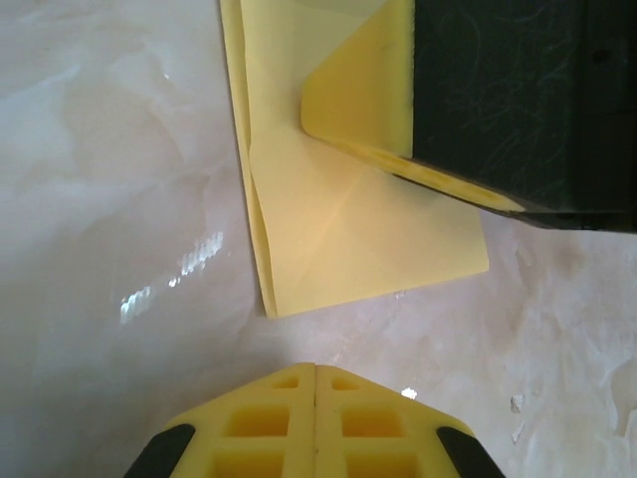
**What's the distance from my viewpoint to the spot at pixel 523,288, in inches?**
6.5

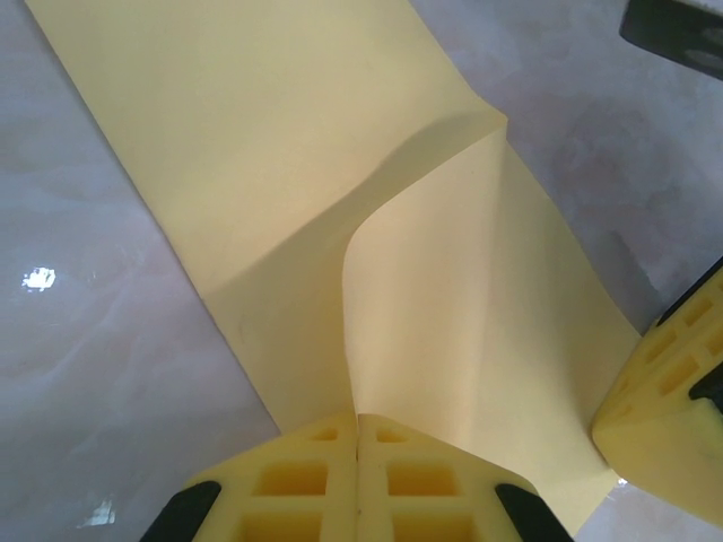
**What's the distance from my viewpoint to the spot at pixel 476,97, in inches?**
5.2

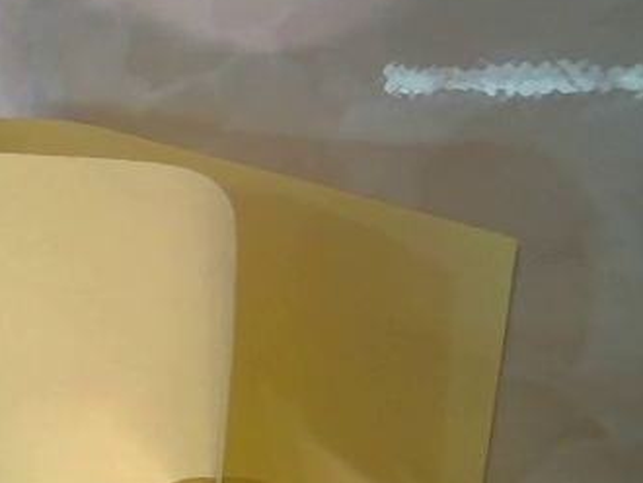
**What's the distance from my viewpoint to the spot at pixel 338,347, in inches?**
3.9

